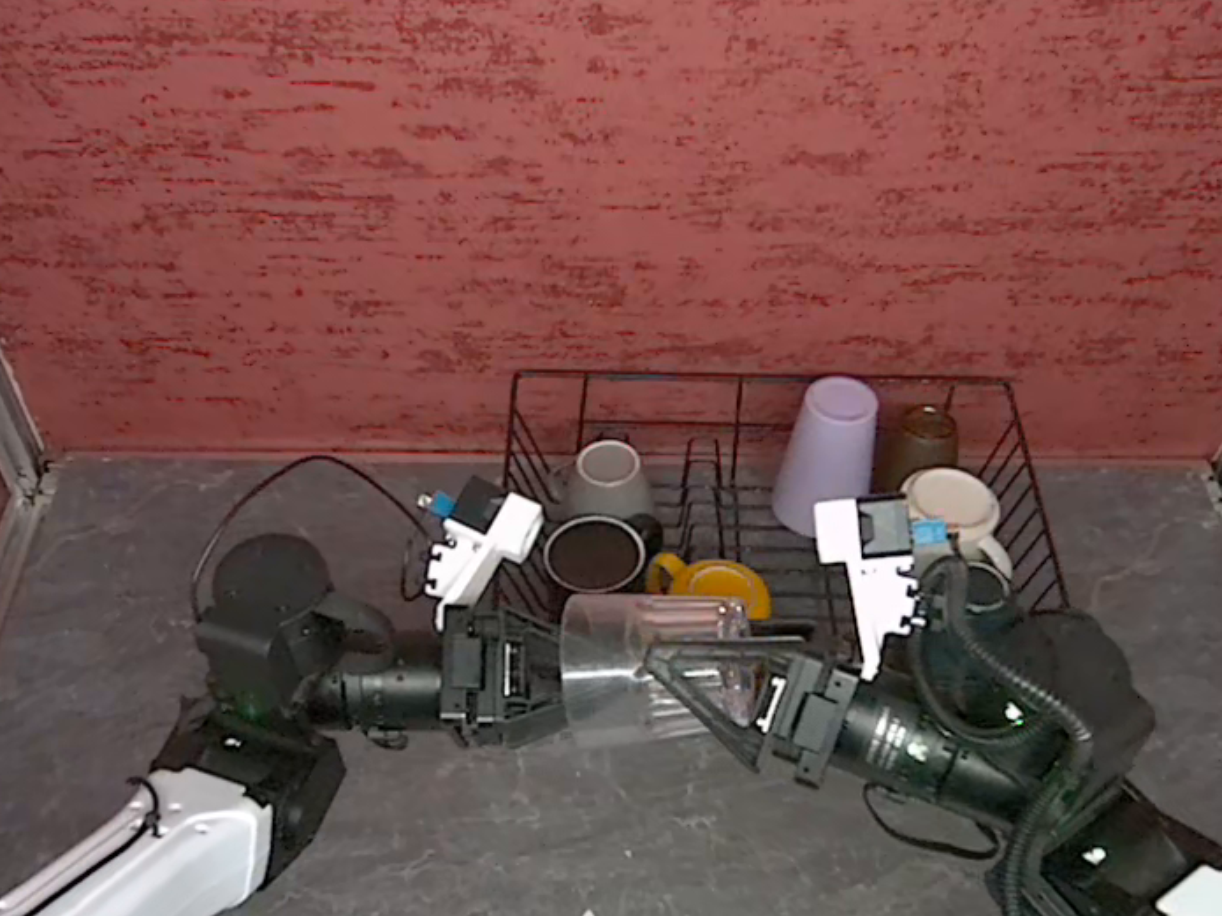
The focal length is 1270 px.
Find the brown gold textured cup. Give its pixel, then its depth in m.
(927, 435), 1.129 m
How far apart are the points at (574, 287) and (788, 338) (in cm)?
20.1
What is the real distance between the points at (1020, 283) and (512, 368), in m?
0.459
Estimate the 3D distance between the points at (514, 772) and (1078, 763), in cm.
55.7
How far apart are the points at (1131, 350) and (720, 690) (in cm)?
74.0
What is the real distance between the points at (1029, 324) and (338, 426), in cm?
65.7
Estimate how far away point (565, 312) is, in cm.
113.3
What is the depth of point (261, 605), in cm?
62.0
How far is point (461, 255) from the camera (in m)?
1.087
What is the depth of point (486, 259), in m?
1.091
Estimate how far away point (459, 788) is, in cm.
101.1
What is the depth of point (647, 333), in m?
1.156
